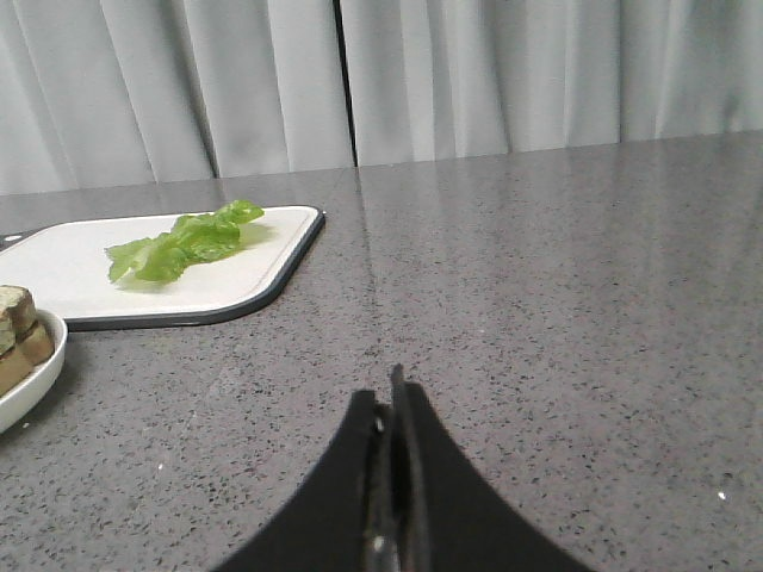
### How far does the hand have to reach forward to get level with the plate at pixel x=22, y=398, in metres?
Approximately 0.154 metres.

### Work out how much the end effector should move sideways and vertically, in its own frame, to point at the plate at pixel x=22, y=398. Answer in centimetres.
18.1 centimetres to the left, 9.1 centimetres down.

